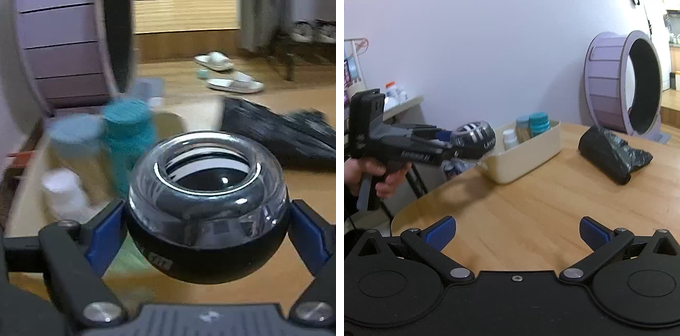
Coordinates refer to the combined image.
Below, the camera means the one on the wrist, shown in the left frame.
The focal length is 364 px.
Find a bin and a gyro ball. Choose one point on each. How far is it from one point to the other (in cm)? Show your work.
Bin: pixel (30, 198), depth ≈ 26.2 cm
Gyro ball: pixel (207, 208), depth ≈ 11.8 cm
Offset in the image plane ≈ 14.6 cm
Depth offset = 26.2 - 11.8 = 14.4 cm
Straight-line distance = √(offset in the image plane² + depth offset²) = √(14.6² + 14.4²) = 20.5 cm
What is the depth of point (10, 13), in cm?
113.0
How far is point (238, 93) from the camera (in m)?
1.73
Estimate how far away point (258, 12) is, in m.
1.99
